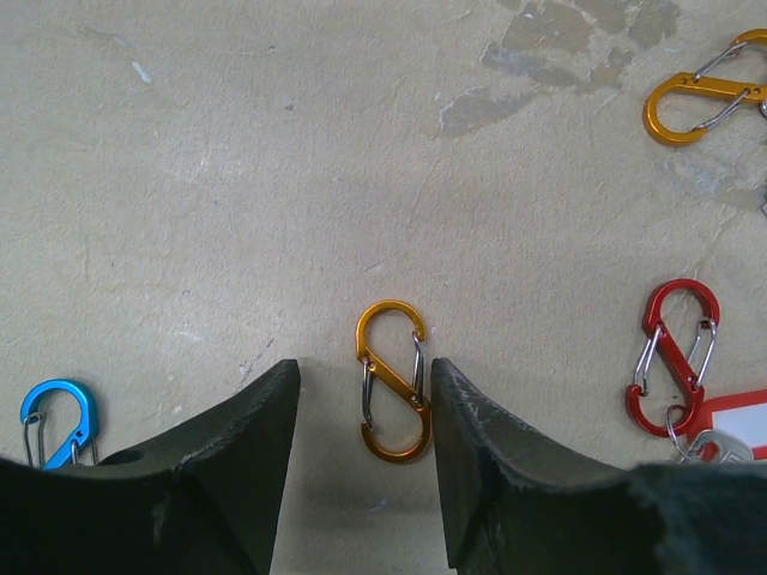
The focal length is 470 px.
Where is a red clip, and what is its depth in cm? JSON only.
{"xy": [662, 342], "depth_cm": 14.7}
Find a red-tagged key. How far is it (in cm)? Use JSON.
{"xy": [738, 416], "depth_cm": 14.7}
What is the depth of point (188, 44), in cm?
16.1
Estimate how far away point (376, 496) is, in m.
0.15
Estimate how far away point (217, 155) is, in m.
0.16
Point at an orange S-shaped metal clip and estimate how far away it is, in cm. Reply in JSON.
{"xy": [411, 394], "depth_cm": 15.0}
